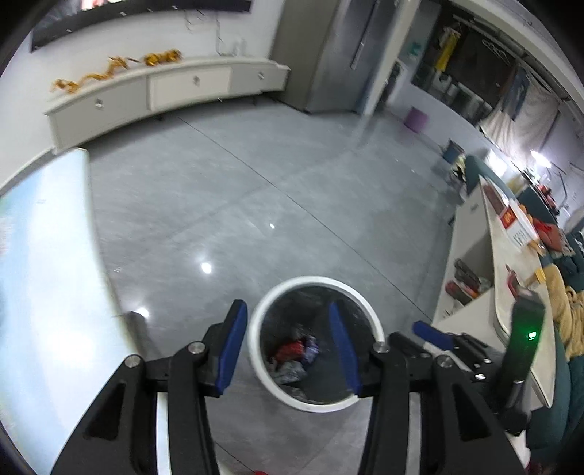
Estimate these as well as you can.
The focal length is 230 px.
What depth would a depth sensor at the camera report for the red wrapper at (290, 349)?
Approximately 18.7 inches
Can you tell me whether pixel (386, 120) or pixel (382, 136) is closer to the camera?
Pixel (382, 136)
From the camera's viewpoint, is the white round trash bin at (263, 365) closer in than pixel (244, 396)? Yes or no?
Yes
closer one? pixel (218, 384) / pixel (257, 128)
Pixel (218, 384)
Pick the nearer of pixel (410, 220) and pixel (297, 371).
Pixel (297, 371)
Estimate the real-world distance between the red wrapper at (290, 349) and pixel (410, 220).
Approximately 39.2 inches
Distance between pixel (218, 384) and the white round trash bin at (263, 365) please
Approximately 10.2 inches
